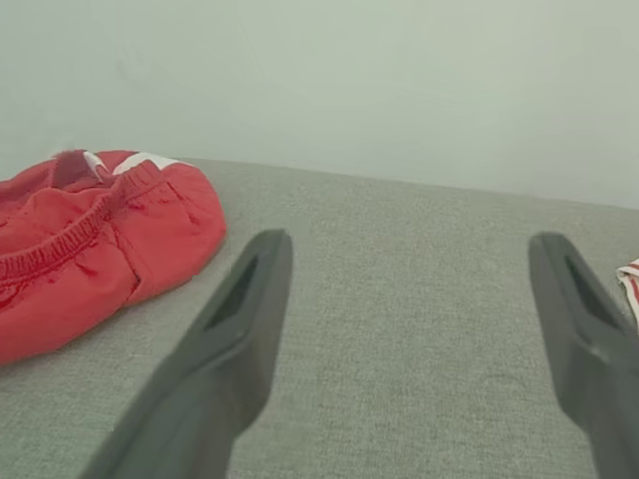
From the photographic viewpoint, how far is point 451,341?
311mm

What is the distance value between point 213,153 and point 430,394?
49.6 centimetres

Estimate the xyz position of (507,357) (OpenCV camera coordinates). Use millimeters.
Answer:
(95, 60, 299)

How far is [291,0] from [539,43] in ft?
0.86

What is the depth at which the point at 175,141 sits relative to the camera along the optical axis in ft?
2.34

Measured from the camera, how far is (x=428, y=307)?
0.34 meters

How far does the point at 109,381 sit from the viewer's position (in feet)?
0.97

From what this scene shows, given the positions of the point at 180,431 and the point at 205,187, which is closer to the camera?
the point at 180,431

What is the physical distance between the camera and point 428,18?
59.4 cm

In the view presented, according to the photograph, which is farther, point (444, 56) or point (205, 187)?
point (444, 56)

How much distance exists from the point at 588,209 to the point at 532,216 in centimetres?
5.9

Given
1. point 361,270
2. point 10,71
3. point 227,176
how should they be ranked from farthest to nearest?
point 10,71, point 227,176, point 361,270

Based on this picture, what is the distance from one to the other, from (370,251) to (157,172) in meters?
0.15

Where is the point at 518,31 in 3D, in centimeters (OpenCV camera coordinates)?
(20.5, -21.5, 58.4)

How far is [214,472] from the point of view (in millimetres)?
78

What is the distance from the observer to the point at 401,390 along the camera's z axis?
0.930ft

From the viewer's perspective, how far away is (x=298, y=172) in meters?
0.51

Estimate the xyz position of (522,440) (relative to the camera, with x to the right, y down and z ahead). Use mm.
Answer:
(88, 87, 259)

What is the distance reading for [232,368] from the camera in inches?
3.24

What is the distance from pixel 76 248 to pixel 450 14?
0.43m

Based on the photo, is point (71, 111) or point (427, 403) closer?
point (427, 403)

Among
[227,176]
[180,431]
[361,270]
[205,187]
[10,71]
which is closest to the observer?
[180,431]

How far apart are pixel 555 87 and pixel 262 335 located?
60.4 cm
